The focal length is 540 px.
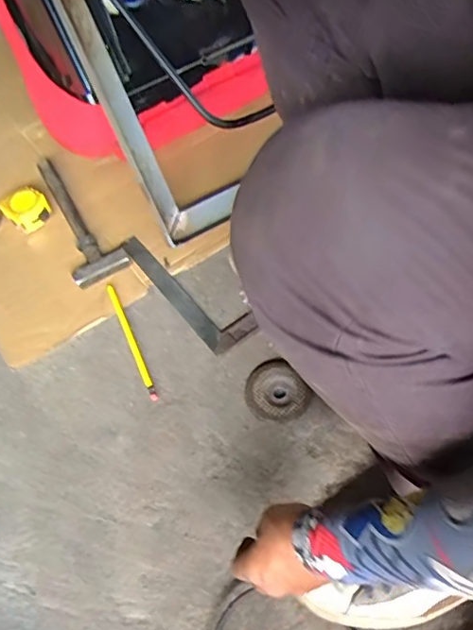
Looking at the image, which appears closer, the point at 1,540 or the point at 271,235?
the point at 271,235

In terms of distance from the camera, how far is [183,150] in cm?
90.0

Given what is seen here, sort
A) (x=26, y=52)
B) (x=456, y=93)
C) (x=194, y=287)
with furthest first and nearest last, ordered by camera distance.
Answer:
(x=26, y=52)
(x=194, y=287)
(x=456, y=93)

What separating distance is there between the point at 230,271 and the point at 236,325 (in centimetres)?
9.0

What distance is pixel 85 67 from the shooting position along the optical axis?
704 millimetres

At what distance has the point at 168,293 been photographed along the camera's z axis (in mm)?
763

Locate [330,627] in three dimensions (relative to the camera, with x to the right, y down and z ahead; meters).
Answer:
(0.099, 0.327, 0.525)

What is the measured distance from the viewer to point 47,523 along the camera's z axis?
0.610m

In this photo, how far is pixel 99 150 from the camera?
2.961 feet

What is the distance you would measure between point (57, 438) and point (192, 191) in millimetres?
465

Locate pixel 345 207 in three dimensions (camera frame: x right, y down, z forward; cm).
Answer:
(4.8, -4.6, 24.0)

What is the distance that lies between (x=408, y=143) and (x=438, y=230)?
0.133 feet

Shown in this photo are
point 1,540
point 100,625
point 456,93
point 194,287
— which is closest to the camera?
point 456,93

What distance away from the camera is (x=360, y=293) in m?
0.252

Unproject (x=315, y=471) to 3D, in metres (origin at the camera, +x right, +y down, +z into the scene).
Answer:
(0.093, 0.186, 0.615)

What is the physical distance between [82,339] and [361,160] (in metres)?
0.572

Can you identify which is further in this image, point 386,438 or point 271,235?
point 386,438

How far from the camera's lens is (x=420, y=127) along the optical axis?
0.250 metres

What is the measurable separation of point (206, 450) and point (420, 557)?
371 millimetres

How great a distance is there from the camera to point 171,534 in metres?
0.589

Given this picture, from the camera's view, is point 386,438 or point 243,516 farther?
point 243,516

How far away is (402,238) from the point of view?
0.790 ft

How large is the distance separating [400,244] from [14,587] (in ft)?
1.881
